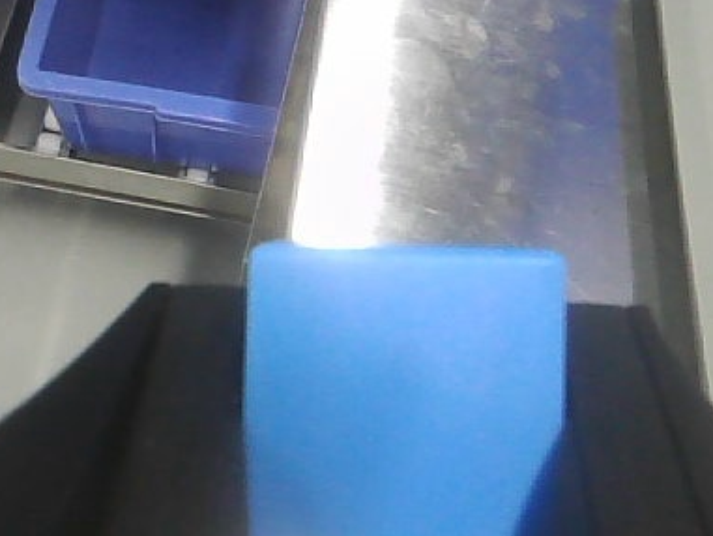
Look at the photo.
Need depth of the blue block at (x=407, y=413) from the camera. Not visible? Then just say 'can't see it'.

9.9 cm

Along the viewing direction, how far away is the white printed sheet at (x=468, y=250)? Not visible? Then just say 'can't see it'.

can't see it

Depth of pixel (x=349, y=160) from the viewer?

31.3 cm

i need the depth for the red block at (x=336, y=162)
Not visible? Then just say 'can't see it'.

can't see it

Is pixel (x=552, y=495) less than 4 cm away from where the picture was taken? Reply YES or NO.

NO

